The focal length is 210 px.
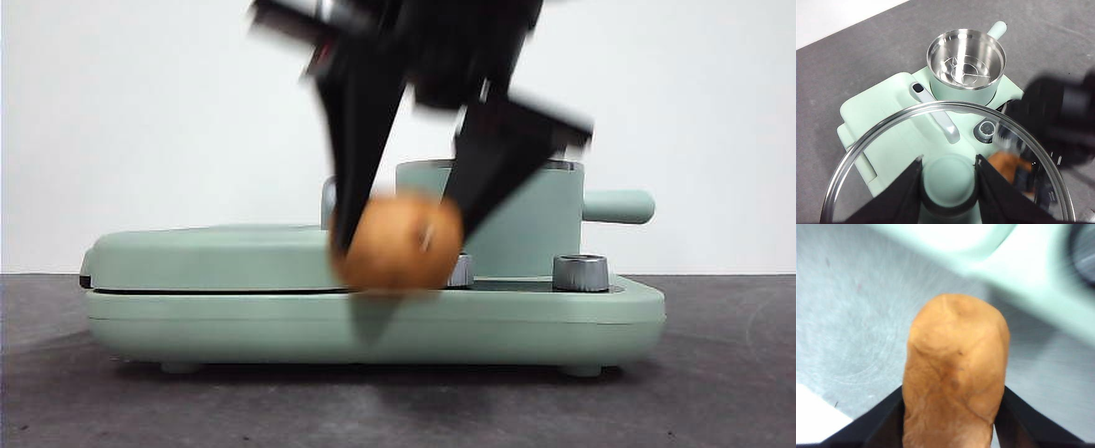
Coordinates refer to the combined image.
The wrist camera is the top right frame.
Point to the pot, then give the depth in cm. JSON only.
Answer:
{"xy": [966, 65], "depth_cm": 47.5}

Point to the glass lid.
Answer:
(889, 135)

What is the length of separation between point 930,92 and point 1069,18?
548 mm

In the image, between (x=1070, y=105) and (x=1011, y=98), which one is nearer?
(x=1070, y=105)

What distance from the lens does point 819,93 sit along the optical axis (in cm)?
53.7

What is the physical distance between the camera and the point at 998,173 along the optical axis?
0.097 meters

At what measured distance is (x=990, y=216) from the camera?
0.298ft

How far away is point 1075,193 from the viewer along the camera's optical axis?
42.9cm

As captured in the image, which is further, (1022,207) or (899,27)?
(899,27)

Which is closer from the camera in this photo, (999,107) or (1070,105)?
(1070,105)

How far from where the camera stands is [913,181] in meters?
0.095

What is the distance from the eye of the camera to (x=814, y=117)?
1.652ft

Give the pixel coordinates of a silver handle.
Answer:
(935,114)

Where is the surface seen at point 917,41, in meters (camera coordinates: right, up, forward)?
(-0.094, 0.211, 0.631)

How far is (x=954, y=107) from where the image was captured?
17.5cm

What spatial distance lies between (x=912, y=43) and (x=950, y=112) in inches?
11.30

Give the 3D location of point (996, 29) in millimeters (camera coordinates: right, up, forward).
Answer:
(109, 191, 492)

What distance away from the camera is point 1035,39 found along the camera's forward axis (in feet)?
2.111

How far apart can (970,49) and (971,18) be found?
27.5 centimetres

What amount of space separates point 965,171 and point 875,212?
0.162 feet
